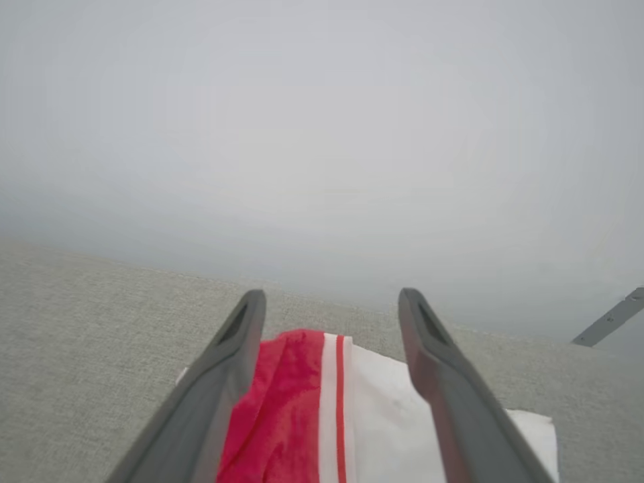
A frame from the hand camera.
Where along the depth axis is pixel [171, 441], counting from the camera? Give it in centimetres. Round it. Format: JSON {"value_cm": 6}
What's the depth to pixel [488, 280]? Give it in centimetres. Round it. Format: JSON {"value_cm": 33}
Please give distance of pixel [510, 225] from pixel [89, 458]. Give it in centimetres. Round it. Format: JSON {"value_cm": 34}
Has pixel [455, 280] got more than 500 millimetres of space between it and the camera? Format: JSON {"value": false}
